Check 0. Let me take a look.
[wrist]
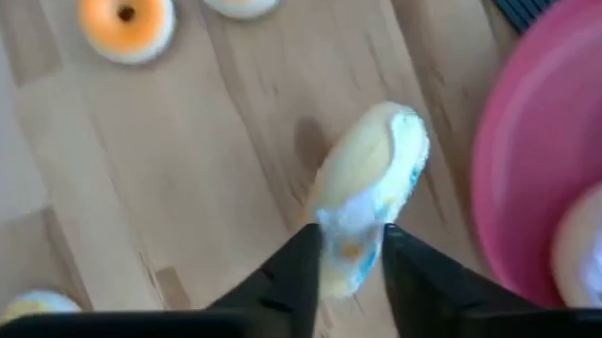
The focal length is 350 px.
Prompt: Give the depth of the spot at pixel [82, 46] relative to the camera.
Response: 20.1 cm

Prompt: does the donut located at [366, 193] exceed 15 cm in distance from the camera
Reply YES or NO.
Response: NO

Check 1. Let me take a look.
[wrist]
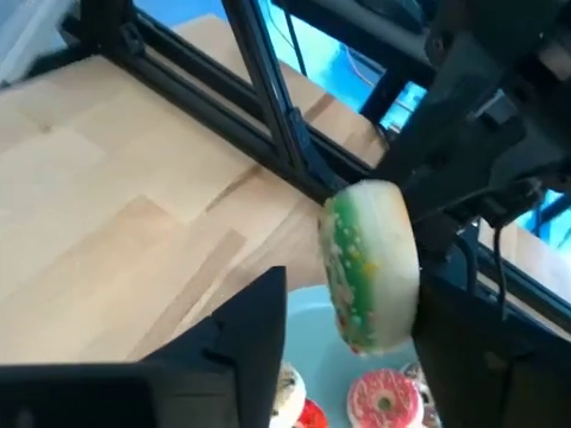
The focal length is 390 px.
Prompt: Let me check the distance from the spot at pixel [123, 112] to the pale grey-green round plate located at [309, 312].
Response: 24.2 cm

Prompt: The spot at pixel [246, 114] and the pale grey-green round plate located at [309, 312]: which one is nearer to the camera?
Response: The pale grey-green round plate located at [309, 312]

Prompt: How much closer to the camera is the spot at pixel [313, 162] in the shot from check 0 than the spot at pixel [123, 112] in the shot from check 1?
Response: 16.7 cm

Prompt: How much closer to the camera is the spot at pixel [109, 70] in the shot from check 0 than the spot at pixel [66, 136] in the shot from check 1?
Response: 11.7 cm

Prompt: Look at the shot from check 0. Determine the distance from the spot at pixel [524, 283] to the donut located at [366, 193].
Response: 12.5 cm

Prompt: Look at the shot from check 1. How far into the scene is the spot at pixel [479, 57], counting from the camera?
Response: 10.0 cm

